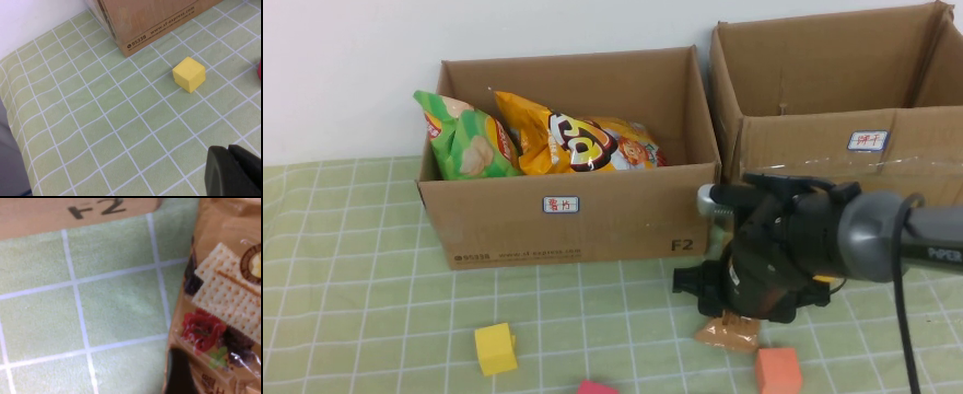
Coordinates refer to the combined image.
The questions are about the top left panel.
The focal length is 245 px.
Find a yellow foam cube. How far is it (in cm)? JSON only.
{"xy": [188, 74], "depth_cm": 38.0}
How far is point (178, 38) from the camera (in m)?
0.47
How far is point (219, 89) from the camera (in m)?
0.39
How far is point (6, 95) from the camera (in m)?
0.53
